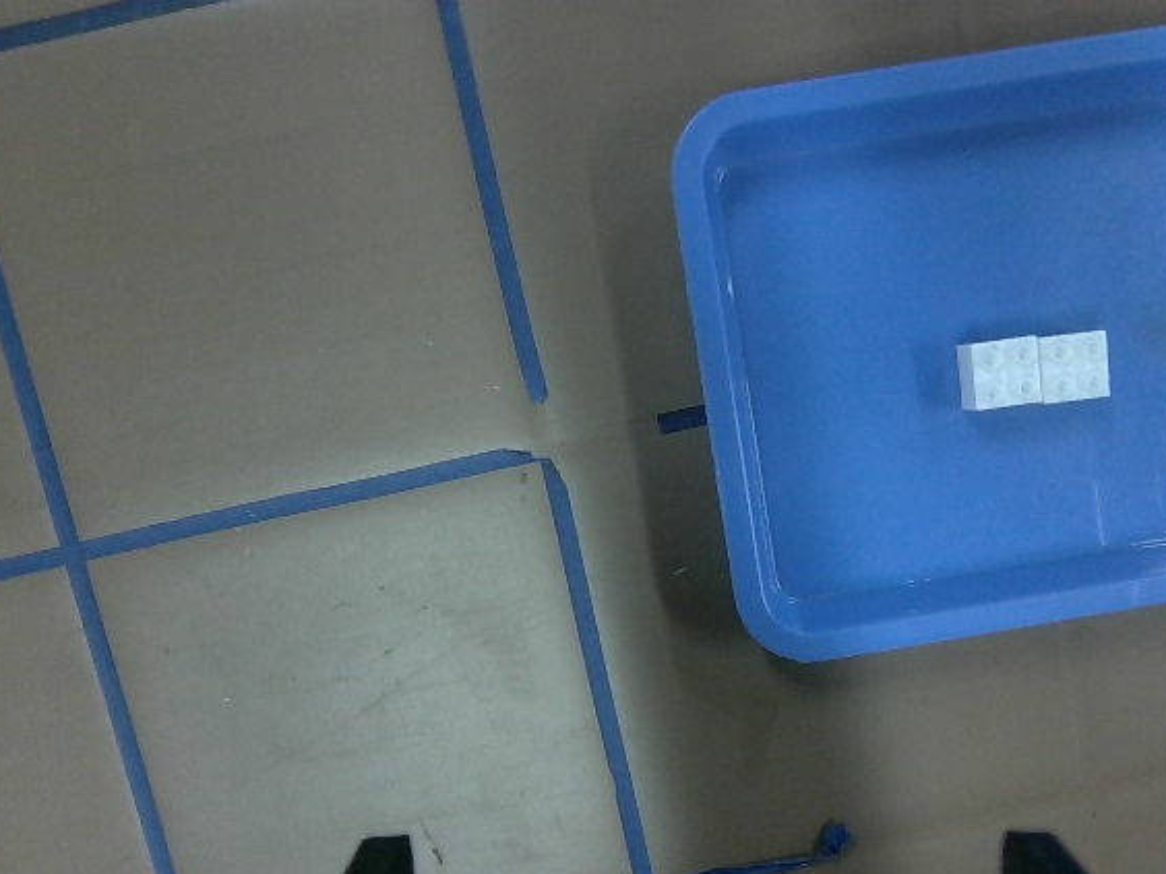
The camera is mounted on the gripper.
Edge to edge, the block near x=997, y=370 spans four centimetres.
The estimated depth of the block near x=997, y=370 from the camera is forty-six centimetres.
